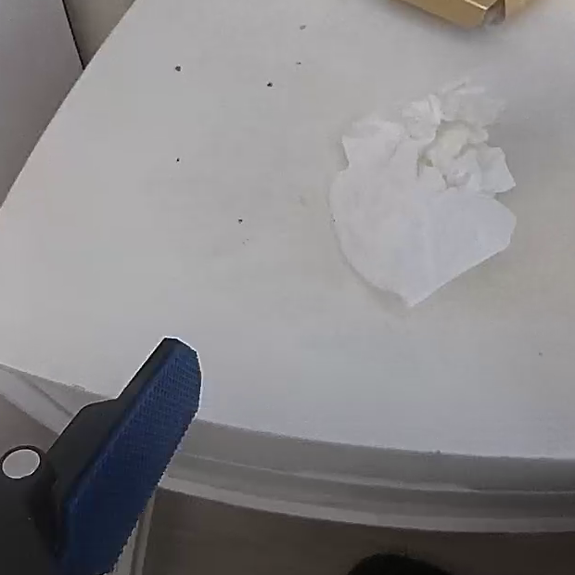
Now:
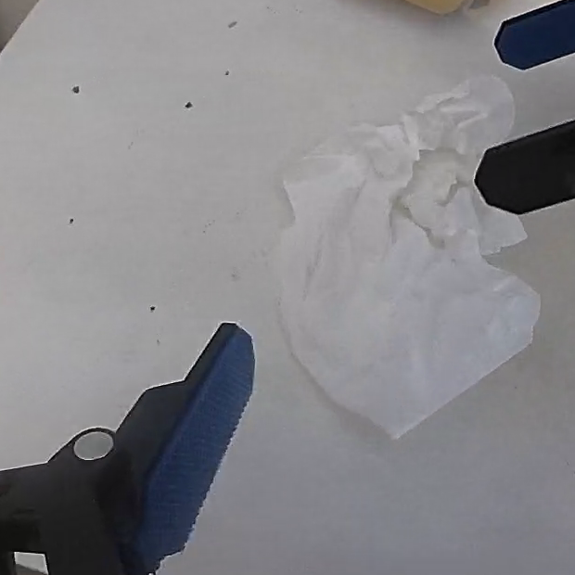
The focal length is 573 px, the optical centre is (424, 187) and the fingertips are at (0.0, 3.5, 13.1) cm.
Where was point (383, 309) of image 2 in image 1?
[408, 223]
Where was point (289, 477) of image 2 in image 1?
[332, 336]
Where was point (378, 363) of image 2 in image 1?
[402, 257]
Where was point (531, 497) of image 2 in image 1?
[505, 361]
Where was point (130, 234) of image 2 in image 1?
[223, 172]
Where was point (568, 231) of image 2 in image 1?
[546, 184]
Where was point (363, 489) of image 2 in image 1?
[384, 341]
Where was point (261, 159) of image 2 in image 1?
[324, 123]
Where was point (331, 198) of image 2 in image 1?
[376, 150]
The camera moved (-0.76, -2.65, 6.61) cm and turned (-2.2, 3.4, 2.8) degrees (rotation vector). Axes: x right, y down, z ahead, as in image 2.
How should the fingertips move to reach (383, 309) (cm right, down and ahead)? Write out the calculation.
Same point in image 1: (408, 223)
Lens distortion: small
With the camera's turn undone = (408, 223) rotated by (2.2, -3.4, -2.8) degrees = (375, 203)
Disparity in y = 203 − 309 = -106 px
Pixels from centre = 203 − 187 = 16 px
Depth = (focal length × move down − pixels from centre × move ahead) ÷ disparity = (573 × (-2.65) − 16 × 6.61) ÷ (-106) = (-1518.45 − 105.76) ÷ (-106) = -1624.21 ÷ (-106) = 15.3 cm
Right of the camera = (x − centre x) × depth ÷ focal length = (383 − 424) × 15.3 ÷ 573 = -1.1 cm
Down from the camera = (y − centre y) × depth ÷ focal length = (309 − 187) × 15.3 ÷ 573 = 3.3 cm
Offset = (right, down, depth) − fingertips = (-1.1, 3.3, 15.3) − (0.0, 3.5, 13.1) = (-1.1, -0.2, 2.2) cm
Between the fingers? no
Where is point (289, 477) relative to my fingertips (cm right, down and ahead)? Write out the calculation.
Same point in image 1: (332, 336)
Lens distortion: too large to triangulate
Depth by eye ≈ 12.4 cm
Right of the camera ≈ -3.3 cm
Down from the camera ≈ 7.1 cm
Offset = (right, down, depth) − fingertips = (-3.3, 7.1, 12.4) − (0.0, 3.5, 13.1) = (-3.3, 3.6, -0.7) cm
Between the fingers? no
